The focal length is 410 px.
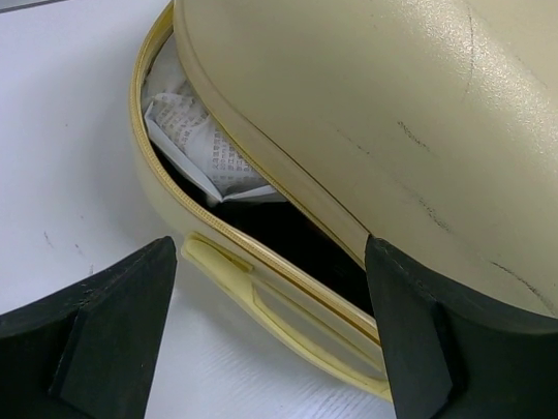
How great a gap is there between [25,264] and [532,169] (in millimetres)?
308

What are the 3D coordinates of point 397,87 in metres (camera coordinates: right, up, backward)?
(0.049, 0.050, -0.164)

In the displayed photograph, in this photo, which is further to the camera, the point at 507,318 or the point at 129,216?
the point at 129,216

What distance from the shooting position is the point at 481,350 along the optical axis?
0.062 meters

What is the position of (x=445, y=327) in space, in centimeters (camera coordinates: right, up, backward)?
(3.1, -2.2, -7.6)

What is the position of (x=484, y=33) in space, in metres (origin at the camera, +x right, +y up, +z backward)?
(0.085, 0.072, -0.162)

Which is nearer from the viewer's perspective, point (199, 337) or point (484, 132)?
point (484, 132)

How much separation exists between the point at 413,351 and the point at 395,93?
108 millimetres

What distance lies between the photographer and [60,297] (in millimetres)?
93

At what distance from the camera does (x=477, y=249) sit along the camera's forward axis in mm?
181

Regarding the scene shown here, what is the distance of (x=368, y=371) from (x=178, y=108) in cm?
21.0

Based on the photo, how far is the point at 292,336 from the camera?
26.1cm

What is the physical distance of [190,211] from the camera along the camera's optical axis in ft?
0.699

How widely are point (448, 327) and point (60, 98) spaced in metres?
0.330

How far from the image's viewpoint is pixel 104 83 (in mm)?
328

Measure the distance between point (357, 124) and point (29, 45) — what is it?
28.1 cm

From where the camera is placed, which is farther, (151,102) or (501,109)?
(151,102)

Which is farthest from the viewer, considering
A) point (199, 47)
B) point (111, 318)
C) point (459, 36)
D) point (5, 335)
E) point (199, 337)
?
point (199, 337)

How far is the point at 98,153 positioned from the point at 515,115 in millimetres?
282

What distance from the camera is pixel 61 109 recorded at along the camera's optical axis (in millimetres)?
311

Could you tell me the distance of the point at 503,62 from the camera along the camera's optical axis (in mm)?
162

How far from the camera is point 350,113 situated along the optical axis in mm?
176

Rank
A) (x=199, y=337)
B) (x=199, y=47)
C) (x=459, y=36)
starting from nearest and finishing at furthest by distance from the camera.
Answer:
(x=459, y=36)
(x=199, y=47)
(x=199, y=337)
